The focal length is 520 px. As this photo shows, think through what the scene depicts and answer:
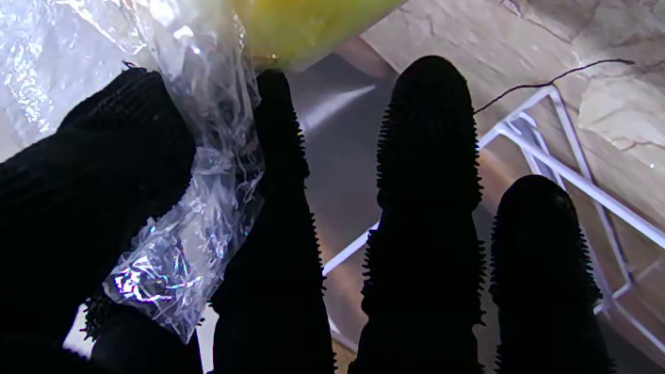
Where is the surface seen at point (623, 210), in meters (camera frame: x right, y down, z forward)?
(0.155, 0.012, 0.289)

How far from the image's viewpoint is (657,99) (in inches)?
7.10

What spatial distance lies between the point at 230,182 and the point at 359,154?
459 mm

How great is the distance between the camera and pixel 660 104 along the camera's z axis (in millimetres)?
181

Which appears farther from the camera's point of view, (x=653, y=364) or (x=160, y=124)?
(x=653, y=364)

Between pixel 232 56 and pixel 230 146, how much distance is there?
1.8cm

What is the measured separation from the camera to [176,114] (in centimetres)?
9.4

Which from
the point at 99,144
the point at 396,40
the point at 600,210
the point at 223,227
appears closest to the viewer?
the point at 99,144

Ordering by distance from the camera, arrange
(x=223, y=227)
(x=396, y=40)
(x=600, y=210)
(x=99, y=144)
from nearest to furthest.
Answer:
(x=99, y=144)
(x=223, y=227)
(x=600, y=210)
(x=396, y=40)

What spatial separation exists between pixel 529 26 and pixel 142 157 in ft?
0.623

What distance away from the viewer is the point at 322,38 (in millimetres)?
110

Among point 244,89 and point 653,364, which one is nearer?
point 244,89

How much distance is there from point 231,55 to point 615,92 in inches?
6.44

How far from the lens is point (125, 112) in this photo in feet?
0.285

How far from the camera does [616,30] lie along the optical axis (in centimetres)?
17.0

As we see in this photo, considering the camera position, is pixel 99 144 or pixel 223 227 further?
pixel 223 227

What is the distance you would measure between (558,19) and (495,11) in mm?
46

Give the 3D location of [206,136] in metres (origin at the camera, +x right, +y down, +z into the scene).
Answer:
(-0.025, -0.010, 0.098)

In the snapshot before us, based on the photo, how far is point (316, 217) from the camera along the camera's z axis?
0.546 meters

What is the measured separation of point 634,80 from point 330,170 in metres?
0.391

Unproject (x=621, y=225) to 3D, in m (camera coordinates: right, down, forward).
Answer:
(0.175, 0.023, 0.330)

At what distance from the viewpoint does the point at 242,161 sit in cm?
10.4

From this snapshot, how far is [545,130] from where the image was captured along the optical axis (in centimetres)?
28.8
